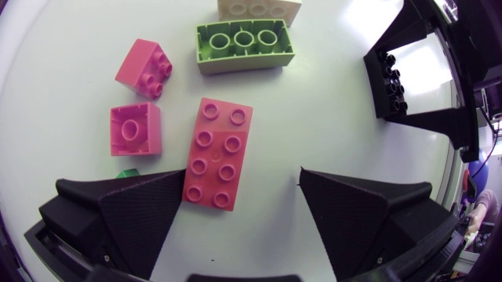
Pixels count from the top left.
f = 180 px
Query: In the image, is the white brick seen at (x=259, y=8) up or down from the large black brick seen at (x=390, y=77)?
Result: Up.
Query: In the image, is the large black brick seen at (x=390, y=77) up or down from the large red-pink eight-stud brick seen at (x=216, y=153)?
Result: Up.
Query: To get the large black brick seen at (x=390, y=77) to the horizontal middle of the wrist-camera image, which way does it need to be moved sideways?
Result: Left.
